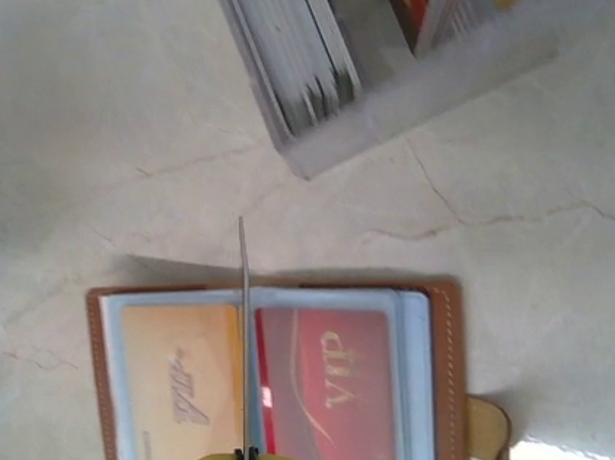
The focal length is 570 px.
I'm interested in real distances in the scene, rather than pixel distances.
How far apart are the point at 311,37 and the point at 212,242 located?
11.1cm

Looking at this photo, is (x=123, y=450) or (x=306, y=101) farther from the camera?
(x=123, y=450)

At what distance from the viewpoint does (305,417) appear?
0.22 metres

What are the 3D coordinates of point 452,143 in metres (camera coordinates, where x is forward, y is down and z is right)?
(0.196, -0.028, 0.047)

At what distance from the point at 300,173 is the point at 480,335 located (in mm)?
86

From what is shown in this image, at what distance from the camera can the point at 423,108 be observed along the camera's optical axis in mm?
198

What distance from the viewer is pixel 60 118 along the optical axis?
0.894 ft

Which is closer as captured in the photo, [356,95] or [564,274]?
[356,95]

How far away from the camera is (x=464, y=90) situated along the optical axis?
19.3 centimetres

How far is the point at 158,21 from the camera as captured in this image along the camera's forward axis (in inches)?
9.49

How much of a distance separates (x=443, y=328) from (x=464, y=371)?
0.057 ft

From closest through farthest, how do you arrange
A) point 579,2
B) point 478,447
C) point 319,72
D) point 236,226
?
1. point 319,72
2. point 579,2
3. point 478,447
4. point 236,226

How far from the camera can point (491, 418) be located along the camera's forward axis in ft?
0.65

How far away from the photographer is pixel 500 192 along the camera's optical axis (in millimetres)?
191

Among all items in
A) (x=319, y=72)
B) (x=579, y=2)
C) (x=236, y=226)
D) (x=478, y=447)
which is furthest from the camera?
(x=236, y=226)

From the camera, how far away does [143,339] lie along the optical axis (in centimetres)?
23.6

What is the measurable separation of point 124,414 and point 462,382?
14.3cm

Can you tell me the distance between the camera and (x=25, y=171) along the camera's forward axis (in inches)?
11.30

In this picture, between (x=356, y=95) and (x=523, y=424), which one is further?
(x=523, y=424)

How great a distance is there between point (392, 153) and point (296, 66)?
0.201 ft

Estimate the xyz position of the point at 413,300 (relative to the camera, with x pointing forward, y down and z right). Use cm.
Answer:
(20.2, 2.5, 3.6)

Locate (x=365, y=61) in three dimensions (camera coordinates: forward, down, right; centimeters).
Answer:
(20.5, -5.8, 1.9)

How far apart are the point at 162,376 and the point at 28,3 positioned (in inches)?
7.60
